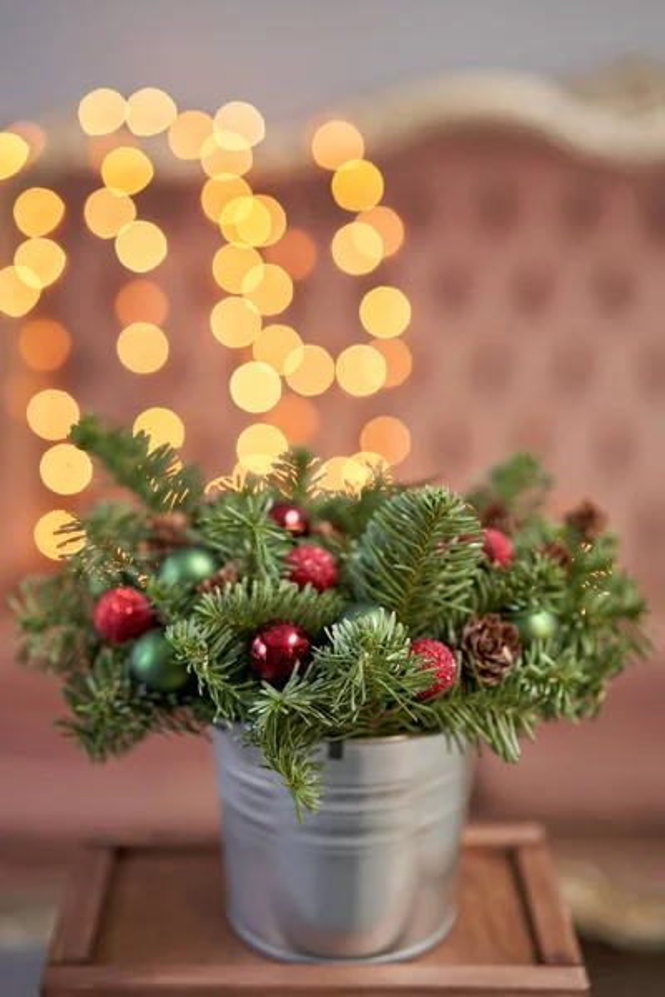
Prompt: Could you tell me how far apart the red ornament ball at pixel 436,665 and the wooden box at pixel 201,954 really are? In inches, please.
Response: Estimated: 8.8 in.

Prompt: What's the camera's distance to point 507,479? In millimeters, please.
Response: 965 mm, roughly.

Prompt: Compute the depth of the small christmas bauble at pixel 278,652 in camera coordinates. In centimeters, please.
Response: 77.0 cm from the camera.

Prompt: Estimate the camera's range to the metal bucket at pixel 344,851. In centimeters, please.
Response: About 81.0 cm.

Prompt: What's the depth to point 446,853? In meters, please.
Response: The camera is 0.852 m from point 446,853.

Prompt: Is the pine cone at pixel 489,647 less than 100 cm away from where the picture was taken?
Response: Yes.

